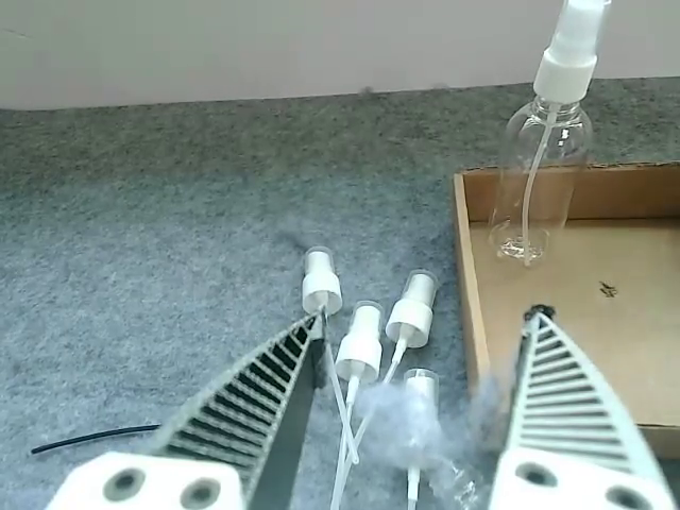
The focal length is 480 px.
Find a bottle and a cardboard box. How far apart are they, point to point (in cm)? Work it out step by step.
Bottle: at (548, 135), depth ≈ 22.5 cm
Cardboard box: at (610, 278), depth ≈ 27.4 cm
Gap in the image plane ≈ 8.9 cm
Depth gap = 27.4 - 22.5 = 4.9 cm
Distance = √(gap in the image plane² + depth gap²) = √(8.9² + 4.9²) = 10.2 cm
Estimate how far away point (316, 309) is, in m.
0.276
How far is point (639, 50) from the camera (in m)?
0.388
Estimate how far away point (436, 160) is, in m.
0.361
